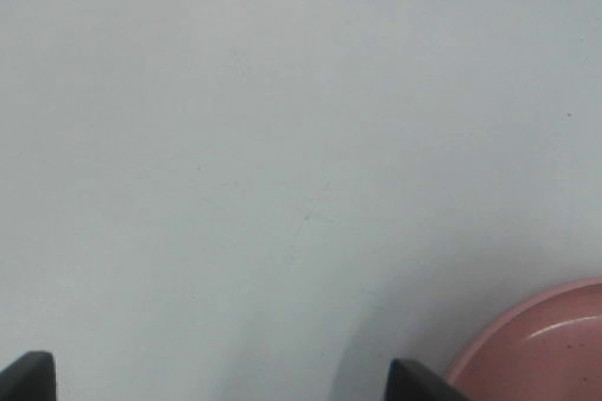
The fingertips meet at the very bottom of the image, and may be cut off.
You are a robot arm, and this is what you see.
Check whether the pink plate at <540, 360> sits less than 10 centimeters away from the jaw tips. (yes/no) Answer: no
